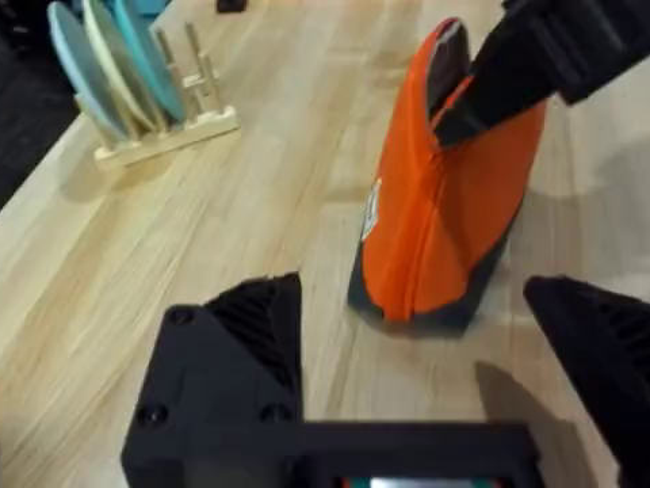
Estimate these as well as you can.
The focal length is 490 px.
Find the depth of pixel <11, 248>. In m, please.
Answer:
Maybe 0.377 m.
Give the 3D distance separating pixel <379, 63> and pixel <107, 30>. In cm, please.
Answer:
They're about 25.3 cm apart.
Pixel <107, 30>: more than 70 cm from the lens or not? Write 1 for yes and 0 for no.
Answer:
0
